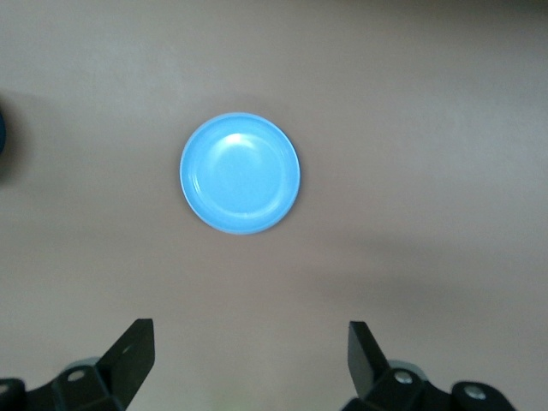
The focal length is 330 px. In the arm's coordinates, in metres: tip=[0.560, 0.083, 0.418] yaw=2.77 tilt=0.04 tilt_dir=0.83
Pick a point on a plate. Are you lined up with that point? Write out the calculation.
Plate: at (241, 170)
Spot straight below the gripper: (271, 205)
Offset right in the picture ≈ -0.050 m
Offset up in the picture ≈ 0.059 m
Picture right, in the arm's axes = (cos(yaw), sin(yaw)) = (cos(2.77), sin(2.77)) = (-0.932, 0.363)
Picture up, in the arm's axes = (-sin(yaw), cos(yaw)) = (-0.363, -0.932)
Move = offset right · picture right + offset up · picture up = -0.050 · (-0.932, 0.363) + 0.059 · (-0.363, -0.932) = (0.025, -0.073) m
Goal = tip + move = (0.560, 0.083) + (0.025, -0.073) = (0.585, 0.010) m
Length of the move = √(0.025² + (-0.073)²) = 0.077 m
Lined up (within 0.02 m)? 0.077 ≥ 0.02, so no
